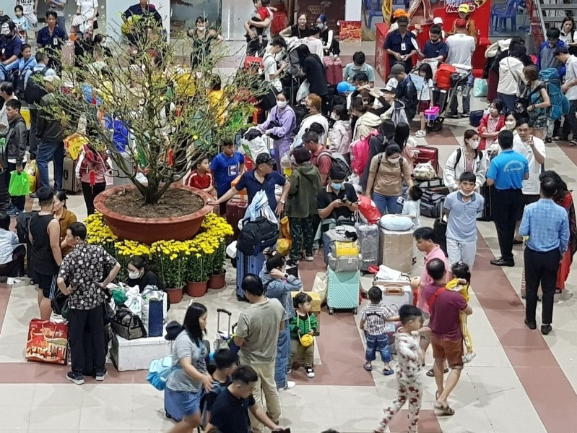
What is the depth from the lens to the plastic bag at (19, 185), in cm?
1429.7
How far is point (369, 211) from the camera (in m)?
13.156
